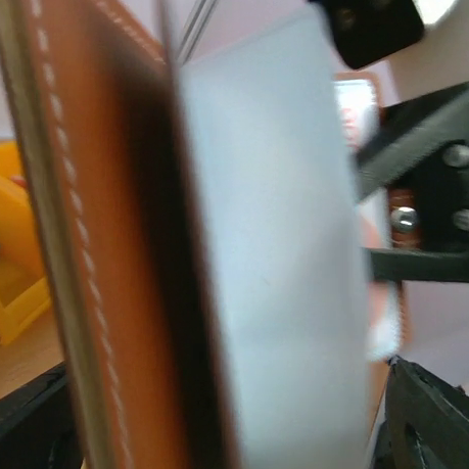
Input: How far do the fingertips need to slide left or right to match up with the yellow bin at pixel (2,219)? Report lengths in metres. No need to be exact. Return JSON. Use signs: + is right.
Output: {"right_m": -0.26}
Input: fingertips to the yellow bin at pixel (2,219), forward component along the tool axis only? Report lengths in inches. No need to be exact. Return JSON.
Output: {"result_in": 12}
